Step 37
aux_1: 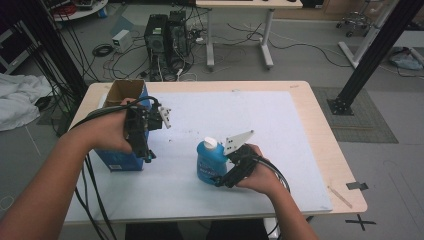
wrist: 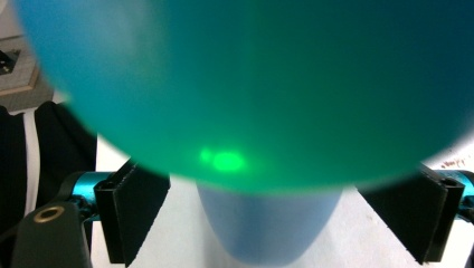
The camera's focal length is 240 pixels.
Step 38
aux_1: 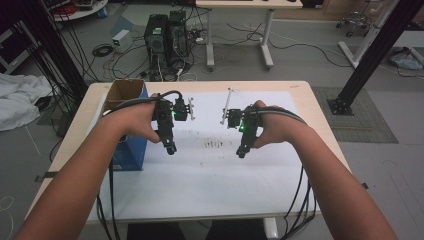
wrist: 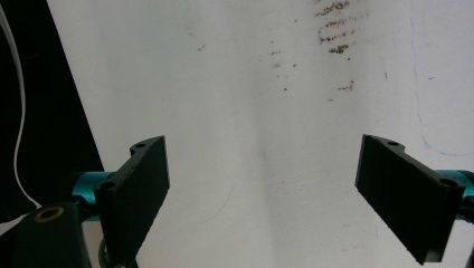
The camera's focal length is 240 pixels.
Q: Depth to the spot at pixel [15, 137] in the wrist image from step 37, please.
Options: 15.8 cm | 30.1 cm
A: 30.1 cm
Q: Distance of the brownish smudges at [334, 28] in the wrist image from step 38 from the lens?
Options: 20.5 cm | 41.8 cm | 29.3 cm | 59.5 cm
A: 20.5 cm
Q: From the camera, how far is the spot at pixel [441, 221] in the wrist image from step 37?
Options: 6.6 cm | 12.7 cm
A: 6.6 cm
